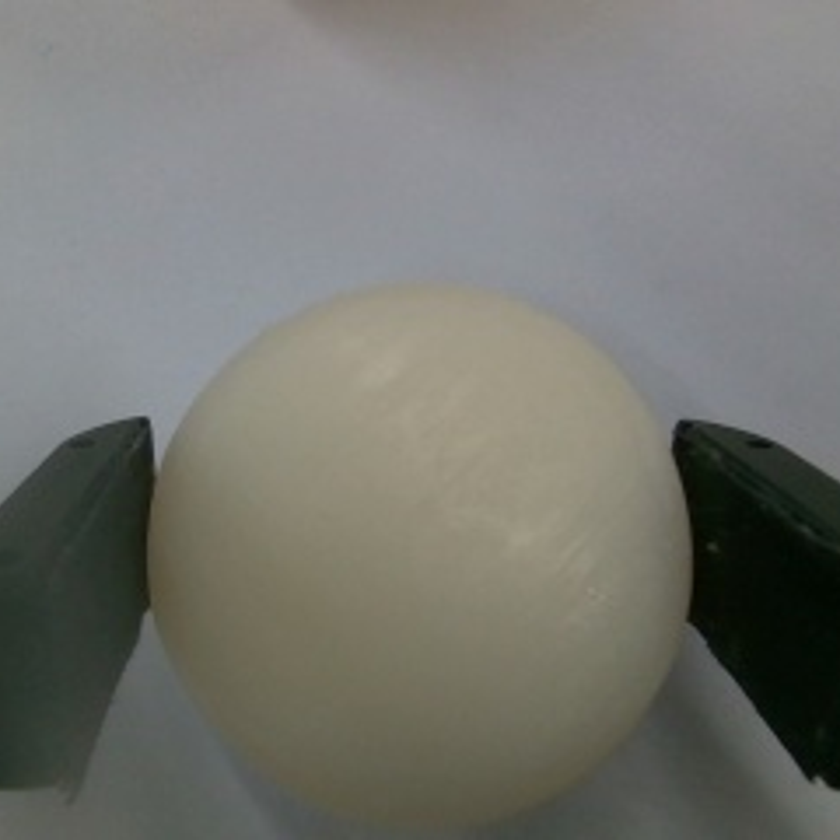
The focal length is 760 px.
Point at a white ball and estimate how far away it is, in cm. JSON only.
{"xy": [421, 544], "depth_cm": 7.3}
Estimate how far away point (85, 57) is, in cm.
16.4
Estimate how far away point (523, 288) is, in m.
0.14
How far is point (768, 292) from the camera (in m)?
0.13
